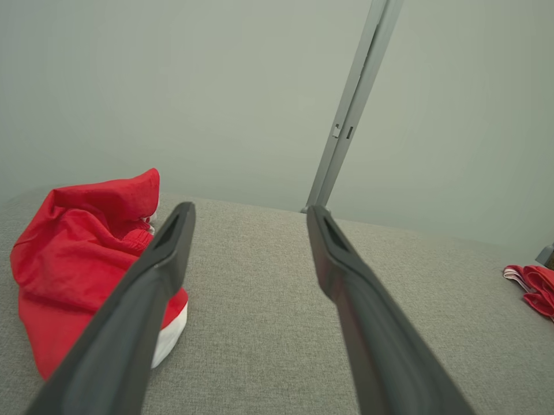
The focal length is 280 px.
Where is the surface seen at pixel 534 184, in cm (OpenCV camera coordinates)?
(74.7, -6.9, 87.4)

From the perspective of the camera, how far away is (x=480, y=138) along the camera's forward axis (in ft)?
2.57

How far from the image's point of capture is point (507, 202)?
892 mm

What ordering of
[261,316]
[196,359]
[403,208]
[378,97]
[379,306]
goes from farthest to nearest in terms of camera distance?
[403,208], [378,97], [261,316], [196,359], [379,306]

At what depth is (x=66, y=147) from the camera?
0.57m

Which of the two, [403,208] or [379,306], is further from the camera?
[403,208]

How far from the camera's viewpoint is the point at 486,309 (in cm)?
38.8

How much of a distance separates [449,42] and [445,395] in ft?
2.69

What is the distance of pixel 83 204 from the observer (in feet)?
0.77

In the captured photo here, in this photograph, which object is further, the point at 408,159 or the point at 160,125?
the point at 408,159

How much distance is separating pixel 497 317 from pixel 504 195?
2.155ft

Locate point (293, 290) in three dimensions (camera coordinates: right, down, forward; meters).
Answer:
(0.018, 0.093, 0.322)

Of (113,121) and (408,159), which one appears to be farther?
(408,159)

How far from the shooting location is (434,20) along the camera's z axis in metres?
0.63

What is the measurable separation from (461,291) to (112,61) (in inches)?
28.17

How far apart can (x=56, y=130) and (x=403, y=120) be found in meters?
0.82

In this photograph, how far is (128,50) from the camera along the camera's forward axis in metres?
0.51

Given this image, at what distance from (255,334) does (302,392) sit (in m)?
0.06

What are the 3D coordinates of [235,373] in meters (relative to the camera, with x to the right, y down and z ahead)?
(-0.034, 0.134, 0.225)

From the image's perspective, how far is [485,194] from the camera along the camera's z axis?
0.87 m

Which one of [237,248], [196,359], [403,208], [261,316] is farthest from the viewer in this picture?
[403,208]

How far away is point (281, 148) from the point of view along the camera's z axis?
2.411 feet

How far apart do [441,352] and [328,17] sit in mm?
631
